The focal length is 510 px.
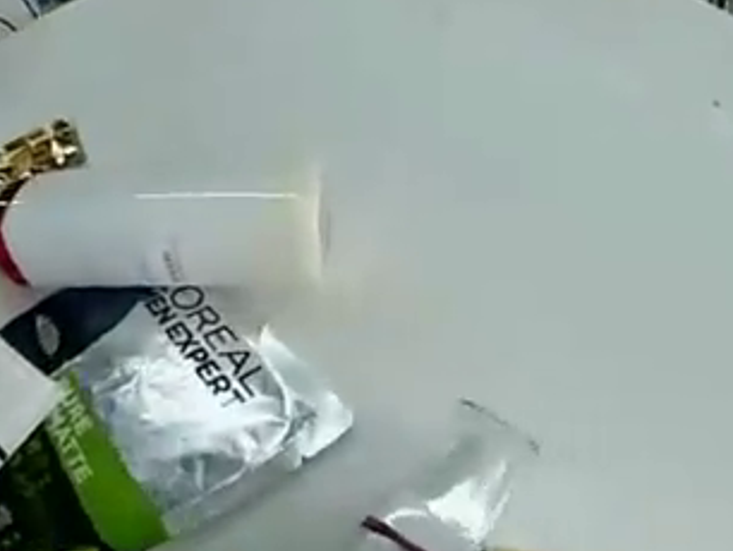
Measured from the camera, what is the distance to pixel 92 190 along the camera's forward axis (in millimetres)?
156

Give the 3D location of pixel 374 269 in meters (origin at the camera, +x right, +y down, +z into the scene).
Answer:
(0.003, -0.002, 0.188)

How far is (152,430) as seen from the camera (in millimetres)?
137

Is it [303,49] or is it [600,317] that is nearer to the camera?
[600,317]

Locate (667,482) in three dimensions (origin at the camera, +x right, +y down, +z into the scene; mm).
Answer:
(101, 63, 135)

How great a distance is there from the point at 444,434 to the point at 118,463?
0.098m

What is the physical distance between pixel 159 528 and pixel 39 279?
11.1cm

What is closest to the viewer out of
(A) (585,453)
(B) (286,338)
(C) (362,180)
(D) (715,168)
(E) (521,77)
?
(A) (585,453)

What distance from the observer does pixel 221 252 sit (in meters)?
0.161

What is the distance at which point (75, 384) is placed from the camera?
0.145m

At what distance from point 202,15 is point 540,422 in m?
0.412

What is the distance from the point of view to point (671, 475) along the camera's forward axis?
137 mm

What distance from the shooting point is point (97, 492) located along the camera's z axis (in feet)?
0.399

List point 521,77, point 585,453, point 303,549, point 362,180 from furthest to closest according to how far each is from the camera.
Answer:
point 521,77 > point 362,180 > point 585,453 > point 303,549

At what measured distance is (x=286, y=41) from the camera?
0.334 meters

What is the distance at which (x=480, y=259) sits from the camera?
0.194 m

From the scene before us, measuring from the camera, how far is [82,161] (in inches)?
9.39

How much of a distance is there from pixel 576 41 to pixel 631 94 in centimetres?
8.7

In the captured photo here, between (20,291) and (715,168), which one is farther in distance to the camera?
(715,168)

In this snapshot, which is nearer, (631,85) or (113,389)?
(113,389)

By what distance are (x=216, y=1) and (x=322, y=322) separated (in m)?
0.388

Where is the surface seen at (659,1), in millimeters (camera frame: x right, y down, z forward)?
(423, -392, 549)

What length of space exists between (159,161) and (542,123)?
207mm
